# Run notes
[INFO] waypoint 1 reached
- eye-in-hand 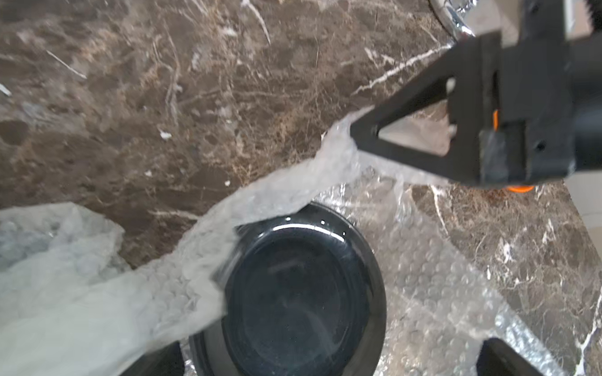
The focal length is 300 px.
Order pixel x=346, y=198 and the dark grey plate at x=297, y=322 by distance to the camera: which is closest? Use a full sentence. Looking at pixel x=346, y=198 and the dark grey plate at x=297, y=322, the camera sits closer to the dark grey plate at x=297, y=322.
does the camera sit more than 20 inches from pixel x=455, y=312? no
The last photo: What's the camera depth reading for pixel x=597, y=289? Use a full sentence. From where the picture was taken, pixel x=597, y=289 is about 15.5 inches away.
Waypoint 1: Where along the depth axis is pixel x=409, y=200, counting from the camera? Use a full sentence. Relative to the camera, pixel x=409, y=200 sits at a depth of 12.3 inches.
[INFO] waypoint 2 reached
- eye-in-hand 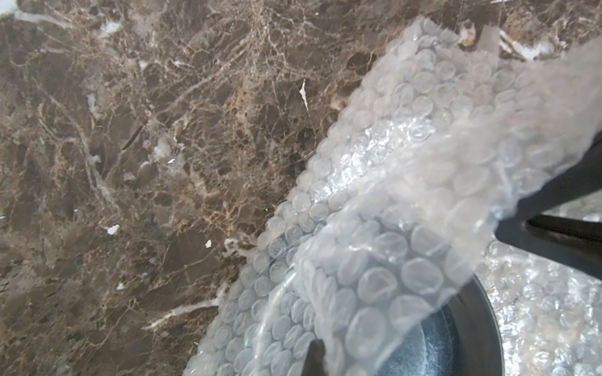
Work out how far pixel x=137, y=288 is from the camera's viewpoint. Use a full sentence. Pixel x=137, y=288 appears at a camera distance of 7.3 inches.
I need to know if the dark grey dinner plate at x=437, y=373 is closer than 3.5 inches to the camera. no
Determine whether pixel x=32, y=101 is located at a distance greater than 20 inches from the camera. no
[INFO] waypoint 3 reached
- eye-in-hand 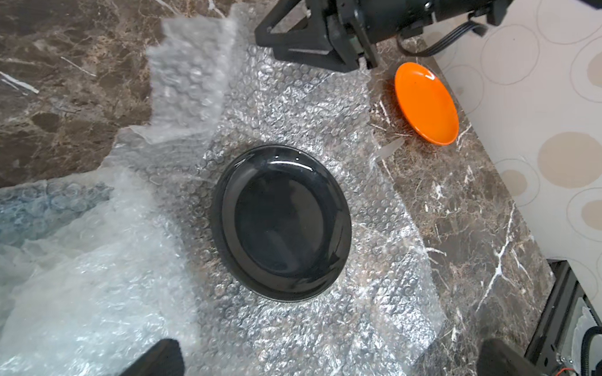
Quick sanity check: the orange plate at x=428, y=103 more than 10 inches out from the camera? yes
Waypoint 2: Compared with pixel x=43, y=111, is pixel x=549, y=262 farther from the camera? no
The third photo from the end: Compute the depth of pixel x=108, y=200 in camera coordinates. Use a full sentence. As far as I can tell, pixel x=108, y=200 is 8.5 inches from the camera.
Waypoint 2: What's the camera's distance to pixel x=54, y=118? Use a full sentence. The distance from the camera to pixel x=54, y=118 is 7.7 inches.
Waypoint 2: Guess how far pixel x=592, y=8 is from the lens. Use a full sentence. As far as I can tell, pixel x=592, y=8 is 7.0 inches from the camera.
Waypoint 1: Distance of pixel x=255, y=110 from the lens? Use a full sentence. The distance from the camera to pixel x=255, y=110 is 10.8 inches.
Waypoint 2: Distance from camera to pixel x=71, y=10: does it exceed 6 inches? yes
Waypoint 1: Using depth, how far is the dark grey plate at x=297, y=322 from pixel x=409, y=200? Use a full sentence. The 3D distance between the dark grey plate at x=297, y=322 and pixel x=409, y=200 comes to 6.6 inches.
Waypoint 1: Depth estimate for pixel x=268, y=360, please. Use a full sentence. The distance from the camera to pixel x=268, y=360 is 8.5 inches.
